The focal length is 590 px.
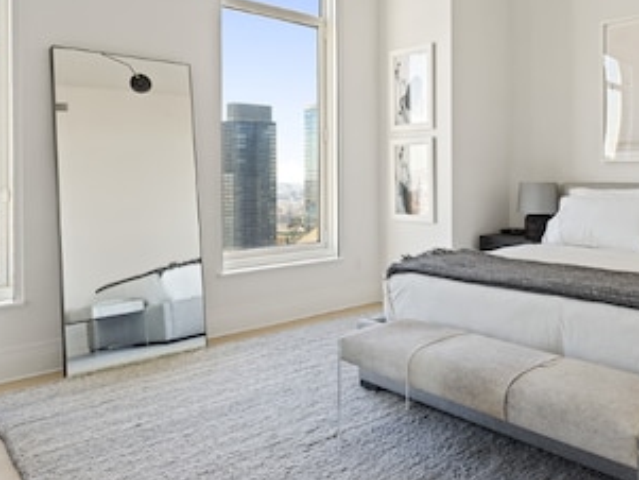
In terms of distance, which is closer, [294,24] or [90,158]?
[90,158]

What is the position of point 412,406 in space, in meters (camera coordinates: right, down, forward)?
(0.46, 0.78, 2.87)

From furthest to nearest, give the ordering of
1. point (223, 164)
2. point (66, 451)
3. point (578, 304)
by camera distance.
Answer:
point (223, 164), point (66, 451), point (578, 304)

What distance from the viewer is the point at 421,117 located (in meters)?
4.65

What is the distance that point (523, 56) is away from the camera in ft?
15.1

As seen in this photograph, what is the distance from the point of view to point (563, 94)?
4331mm

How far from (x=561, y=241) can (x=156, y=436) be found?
8.37 feet

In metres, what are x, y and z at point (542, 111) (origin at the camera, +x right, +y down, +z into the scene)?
(1.80, -1.04, 4.50)

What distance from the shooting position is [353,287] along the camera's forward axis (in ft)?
16.6

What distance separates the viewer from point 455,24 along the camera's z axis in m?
4.33

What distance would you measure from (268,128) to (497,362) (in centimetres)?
304

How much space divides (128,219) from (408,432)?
222cm

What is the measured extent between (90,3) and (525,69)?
3.16m

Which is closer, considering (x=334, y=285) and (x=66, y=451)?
(x=66, y=451)

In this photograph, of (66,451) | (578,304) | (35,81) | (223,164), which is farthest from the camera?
(223,164)

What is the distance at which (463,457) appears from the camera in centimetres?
237

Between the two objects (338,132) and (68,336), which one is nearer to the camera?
(68,336)

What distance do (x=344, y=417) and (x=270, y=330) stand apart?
1710 millimetres

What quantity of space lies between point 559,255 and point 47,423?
2.66 m

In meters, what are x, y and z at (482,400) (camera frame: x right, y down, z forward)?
(0.57, 0.54, 2.02)

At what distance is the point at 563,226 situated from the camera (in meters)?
3.73

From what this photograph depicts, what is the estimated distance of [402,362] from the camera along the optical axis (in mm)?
2342

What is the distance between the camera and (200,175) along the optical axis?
425 centimetres
